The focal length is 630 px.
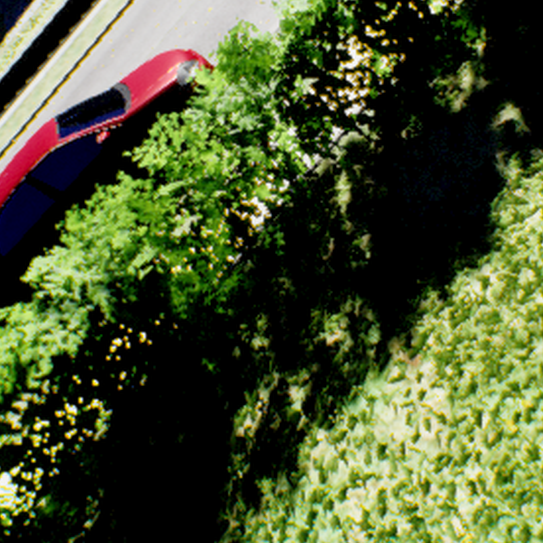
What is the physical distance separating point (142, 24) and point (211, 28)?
405 centimetres

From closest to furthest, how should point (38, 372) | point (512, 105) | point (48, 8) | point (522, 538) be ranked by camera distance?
1. point (522, 538)
2. point (512, 105)
3. point (38, 372)
4. point (48, 8)

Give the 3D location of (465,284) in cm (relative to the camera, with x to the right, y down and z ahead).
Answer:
(147, 6, 483)

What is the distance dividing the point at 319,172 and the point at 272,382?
217 cm

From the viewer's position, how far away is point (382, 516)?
459 centimetres

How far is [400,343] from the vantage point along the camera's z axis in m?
5.07

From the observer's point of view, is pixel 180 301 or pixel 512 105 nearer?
pixel 512 105

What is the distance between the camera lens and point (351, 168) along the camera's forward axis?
6.41m

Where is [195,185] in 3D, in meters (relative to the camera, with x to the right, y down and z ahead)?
(-0.63, -0.75, 5.27)

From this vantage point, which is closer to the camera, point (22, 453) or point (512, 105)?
point (512, 105)

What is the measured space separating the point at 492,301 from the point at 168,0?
39.4ft

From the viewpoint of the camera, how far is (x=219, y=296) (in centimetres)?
580

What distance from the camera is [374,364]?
5155mm

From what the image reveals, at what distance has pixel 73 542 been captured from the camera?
6578 millimetres

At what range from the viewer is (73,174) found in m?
8.55

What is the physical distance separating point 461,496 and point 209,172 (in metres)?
3.70

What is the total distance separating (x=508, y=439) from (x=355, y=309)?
1.72 meters

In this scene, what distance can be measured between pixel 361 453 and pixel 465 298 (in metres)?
1.35

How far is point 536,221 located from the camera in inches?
182

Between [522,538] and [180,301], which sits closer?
[522,538]

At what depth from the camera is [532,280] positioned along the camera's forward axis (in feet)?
14.6

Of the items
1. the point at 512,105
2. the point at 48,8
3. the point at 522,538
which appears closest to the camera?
the point at 522,538

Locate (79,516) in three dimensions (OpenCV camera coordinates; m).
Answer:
(-1.75, 2.15, 6.52)
